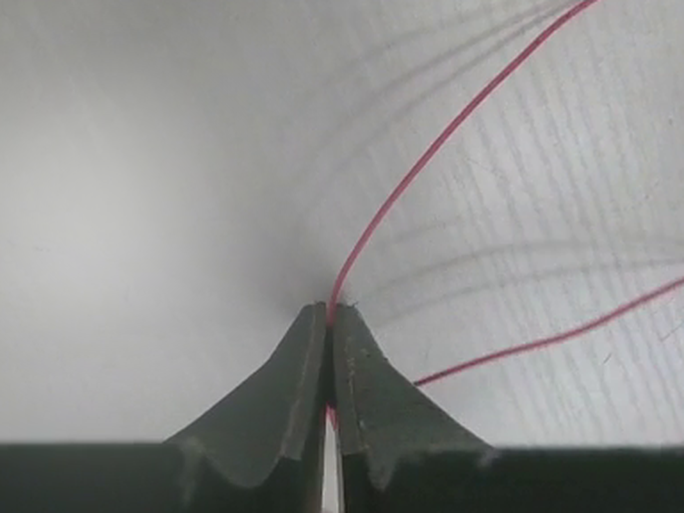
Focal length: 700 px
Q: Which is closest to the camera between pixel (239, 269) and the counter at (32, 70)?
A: counter at (32, 70)
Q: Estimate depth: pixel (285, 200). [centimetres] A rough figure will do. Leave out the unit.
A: 14
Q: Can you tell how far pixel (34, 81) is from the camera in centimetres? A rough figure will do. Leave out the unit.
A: 13
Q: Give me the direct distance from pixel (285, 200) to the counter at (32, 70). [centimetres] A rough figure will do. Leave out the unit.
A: 5
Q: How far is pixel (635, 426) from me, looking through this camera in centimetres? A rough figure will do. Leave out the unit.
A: 17
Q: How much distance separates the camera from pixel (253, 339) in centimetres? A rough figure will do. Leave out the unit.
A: 15
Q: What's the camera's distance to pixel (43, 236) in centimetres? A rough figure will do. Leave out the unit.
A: 14
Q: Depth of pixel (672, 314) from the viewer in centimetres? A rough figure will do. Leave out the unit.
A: 15
